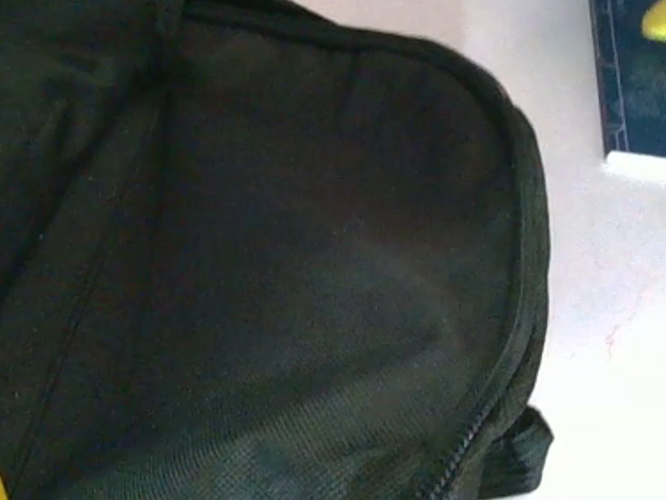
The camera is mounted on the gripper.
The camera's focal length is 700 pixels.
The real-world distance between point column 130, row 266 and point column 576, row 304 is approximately 0.223 m.
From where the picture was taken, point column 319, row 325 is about 0.237 m away.
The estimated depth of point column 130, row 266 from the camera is 0.265 m.
